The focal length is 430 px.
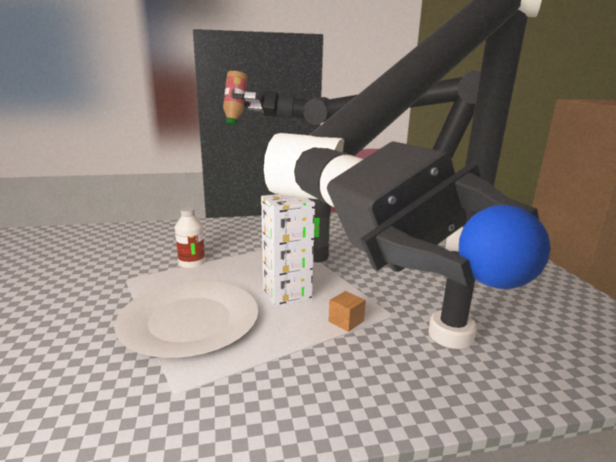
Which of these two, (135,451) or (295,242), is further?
(295,242)

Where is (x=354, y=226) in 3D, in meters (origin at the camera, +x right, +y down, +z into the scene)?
(0.032, -0.003, 0.295)

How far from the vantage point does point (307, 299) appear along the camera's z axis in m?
0.877

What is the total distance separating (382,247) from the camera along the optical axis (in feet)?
0.840

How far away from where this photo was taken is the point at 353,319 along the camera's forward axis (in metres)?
0.776

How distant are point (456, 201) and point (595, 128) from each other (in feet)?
4.909

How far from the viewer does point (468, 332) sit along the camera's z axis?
73.1 centimetres

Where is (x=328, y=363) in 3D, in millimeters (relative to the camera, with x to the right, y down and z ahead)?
(33, 217, 698)

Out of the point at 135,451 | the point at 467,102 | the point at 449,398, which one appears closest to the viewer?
the point at 135,451

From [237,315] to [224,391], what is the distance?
7.34 inches

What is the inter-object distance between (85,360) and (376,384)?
0.466m

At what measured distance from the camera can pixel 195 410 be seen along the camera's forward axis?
598 mm

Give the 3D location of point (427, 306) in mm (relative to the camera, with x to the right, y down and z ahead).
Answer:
(243, 154, 867)

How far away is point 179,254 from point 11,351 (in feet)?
1.226

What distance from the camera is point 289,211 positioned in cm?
78.8

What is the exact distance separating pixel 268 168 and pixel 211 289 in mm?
538

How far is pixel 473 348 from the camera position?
74.4 centimetres

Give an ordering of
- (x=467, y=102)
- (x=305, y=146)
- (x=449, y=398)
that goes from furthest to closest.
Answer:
(x=467, y=102) → (x=449, y=398) → (x=305, y=146)

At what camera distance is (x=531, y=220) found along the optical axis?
0.204 m

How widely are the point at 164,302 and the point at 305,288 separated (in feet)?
0.918

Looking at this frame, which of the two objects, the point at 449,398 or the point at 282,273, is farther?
the point at 282,273

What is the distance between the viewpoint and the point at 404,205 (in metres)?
0.265
